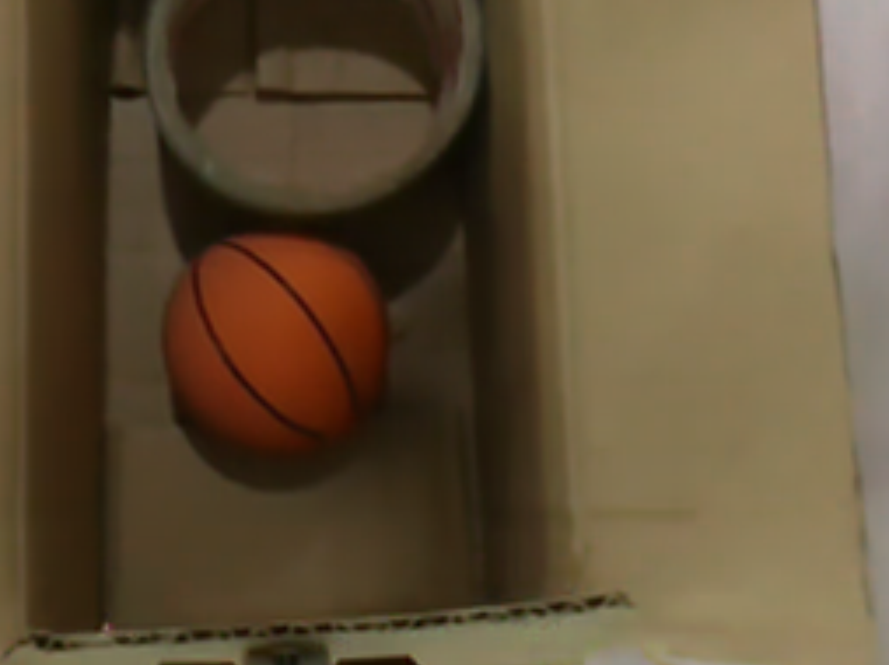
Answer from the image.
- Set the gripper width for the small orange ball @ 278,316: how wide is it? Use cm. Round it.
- 6 centimeters
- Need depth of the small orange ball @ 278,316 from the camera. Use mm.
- 395 millimeters
